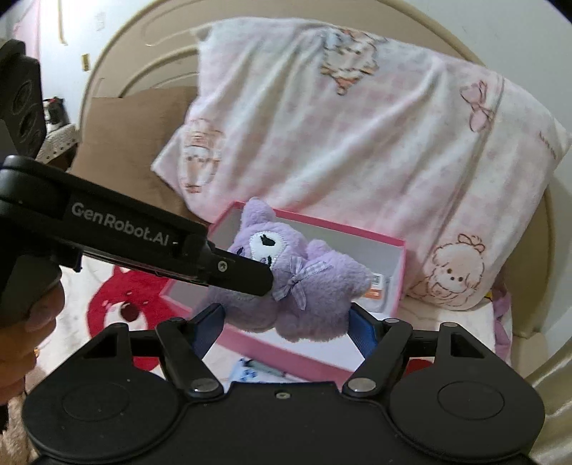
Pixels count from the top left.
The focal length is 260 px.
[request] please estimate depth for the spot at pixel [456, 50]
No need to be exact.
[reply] 30 centimeters.
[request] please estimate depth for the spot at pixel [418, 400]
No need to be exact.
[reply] 5 centimeters.
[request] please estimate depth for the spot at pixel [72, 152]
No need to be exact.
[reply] 119 centimeters.
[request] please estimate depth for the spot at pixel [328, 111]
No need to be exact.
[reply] 37 centimeters.
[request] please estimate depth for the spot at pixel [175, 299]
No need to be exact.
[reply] 34 centimeters.
